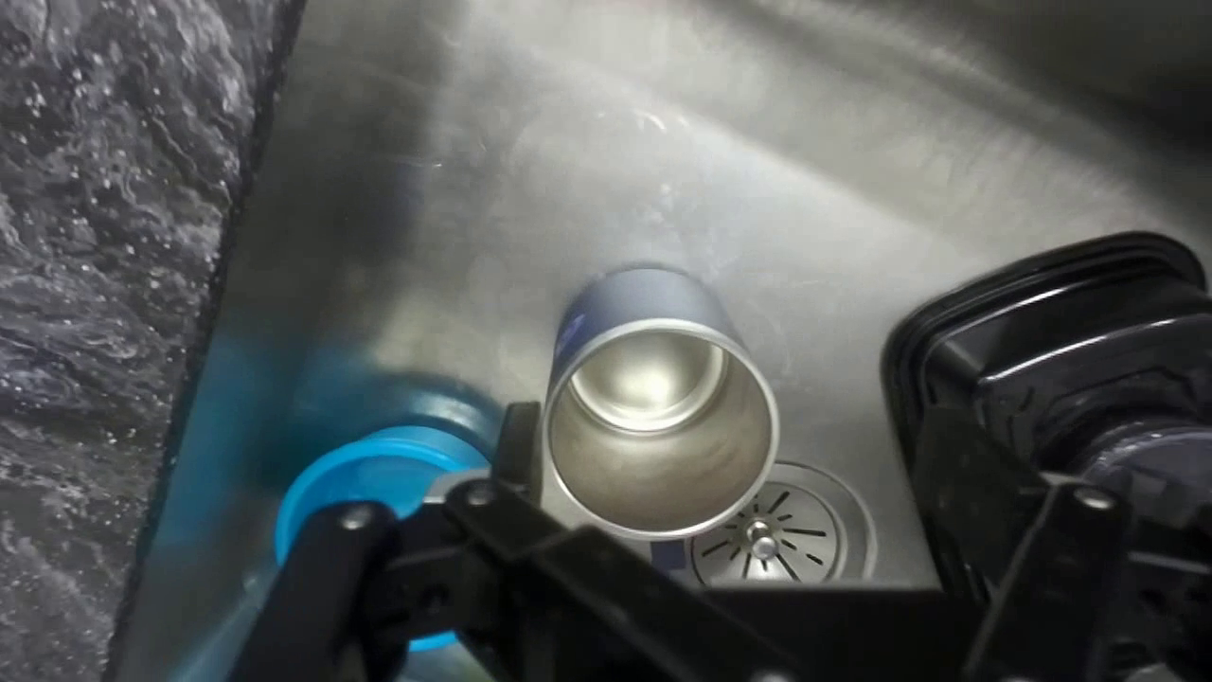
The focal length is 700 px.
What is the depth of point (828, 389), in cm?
35.1
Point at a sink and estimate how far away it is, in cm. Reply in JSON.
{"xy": [606, 179], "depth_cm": 32.1}
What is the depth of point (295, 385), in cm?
34.5
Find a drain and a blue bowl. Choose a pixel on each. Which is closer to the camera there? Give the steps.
Drain: pixel (786, 534), depth ≈ 38.4 cm
Blue bowl: pixel (375, 474), depth ≈ 34.8 cm
Depths: 34.8 < 38.4
Closer to the camera: blue bowl
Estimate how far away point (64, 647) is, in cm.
24.2
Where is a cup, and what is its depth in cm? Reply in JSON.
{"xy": [664, 425], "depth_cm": 35.7}
